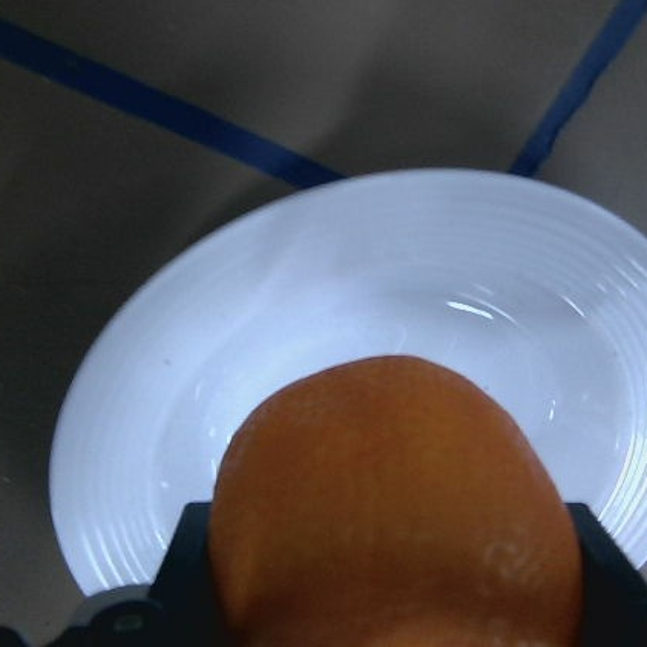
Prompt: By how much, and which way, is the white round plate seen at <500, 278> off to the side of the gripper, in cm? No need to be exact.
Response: Right by 4cm.

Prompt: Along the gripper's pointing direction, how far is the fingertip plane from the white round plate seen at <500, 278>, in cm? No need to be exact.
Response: 7cm.

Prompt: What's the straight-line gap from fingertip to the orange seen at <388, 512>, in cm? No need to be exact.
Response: 4cm.

